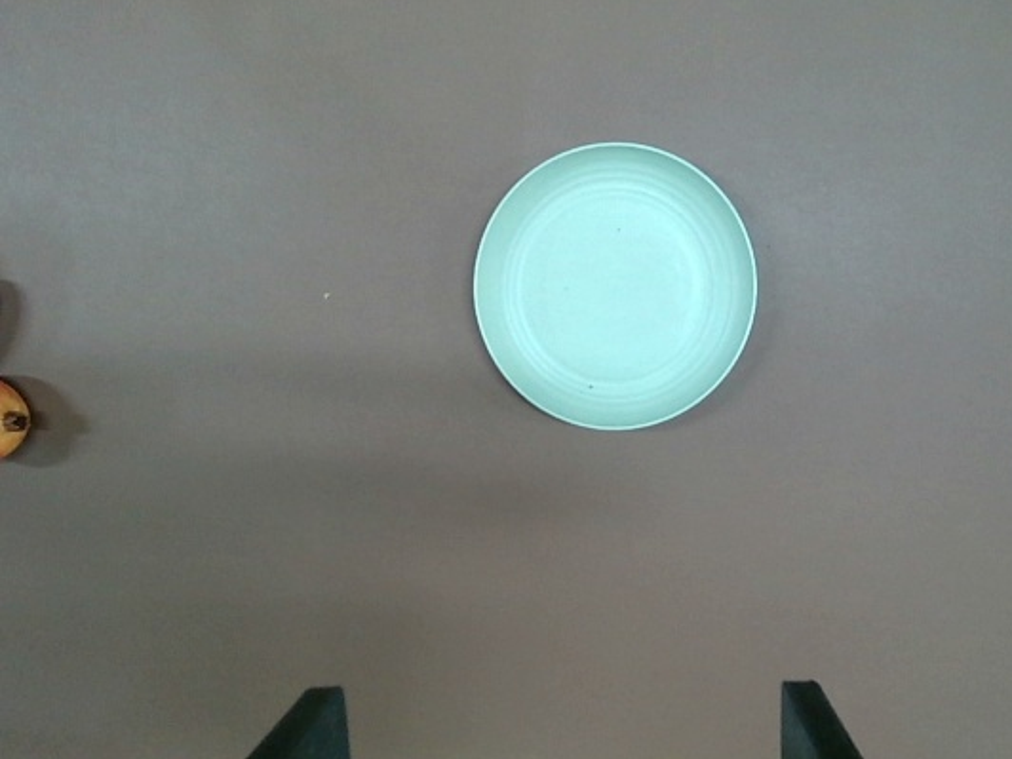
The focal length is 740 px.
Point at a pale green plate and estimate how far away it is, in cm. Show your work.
Pixel: (615, 272)
Endpoints: (615, 143), (615, 428)
Size in pixels = 428 − 143 = 285 px
Real size ≈ 22.6 cm
Depth = focal length × real size / size in pixels = 740 × 22.6 / 285 = 58.7 cm
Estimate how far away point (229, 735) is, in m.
0.69
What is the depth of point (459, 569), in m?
0.65
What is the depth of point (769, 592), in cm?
65.0
